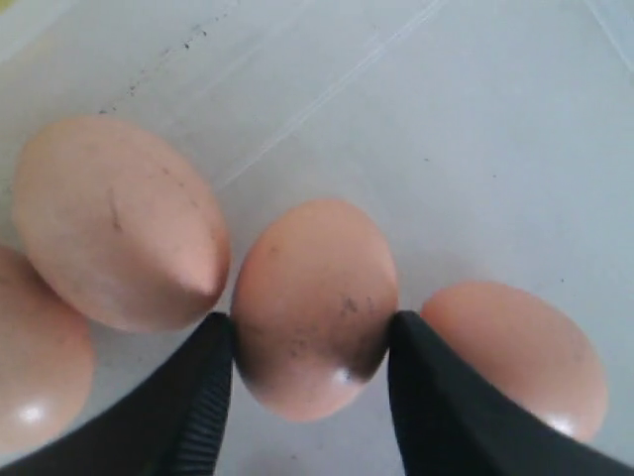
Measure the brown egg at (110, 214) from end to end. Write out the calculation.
Real size ≈ 5.7 cm
Edge pixels: (34, 138), (206, 311)
Size in the image = √((206 - 34)² + (311 - 138)²) = 244 px
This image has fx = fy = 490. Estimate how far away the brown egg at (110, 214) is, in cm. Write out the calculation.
Depth = focal length × real size / size in the image = 490 × 5.7 / 244 = 11.4 cm
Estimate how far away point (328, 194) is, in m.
0.15
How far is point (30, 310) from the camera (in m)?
0.11
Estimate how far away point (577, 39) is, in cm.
16.2
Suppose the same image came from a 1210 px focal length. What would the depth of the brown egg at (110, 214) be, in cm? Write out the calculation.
Depth = focal length × real size / size in the image = 1210 × 5.7 / 244 = 28.3 cm
